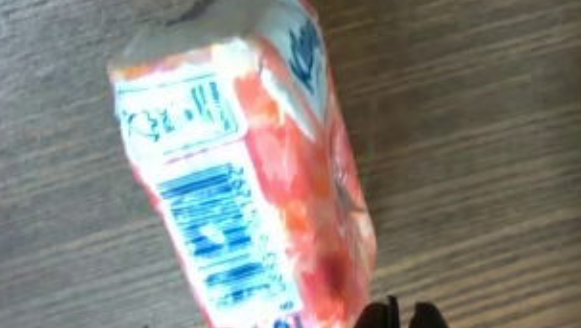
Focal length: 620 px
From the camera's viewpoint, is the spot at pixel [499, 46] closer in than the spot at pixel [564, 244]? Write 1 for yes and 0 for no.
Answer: 1
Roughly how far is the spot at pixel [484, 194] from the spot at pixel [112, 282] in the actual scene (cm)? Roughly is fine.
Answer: 10
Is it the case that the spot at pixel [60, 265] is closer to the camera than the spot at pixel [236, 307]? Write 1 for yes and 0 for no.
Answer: 0
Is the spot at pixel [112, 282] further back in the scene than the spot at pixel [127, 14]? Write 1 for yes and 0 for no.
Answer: 1
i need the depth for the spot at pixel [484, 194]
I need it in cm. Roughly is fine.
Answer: 16
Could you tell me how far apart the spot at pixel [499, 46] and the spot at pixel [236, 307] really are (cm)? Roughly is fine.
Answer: 8
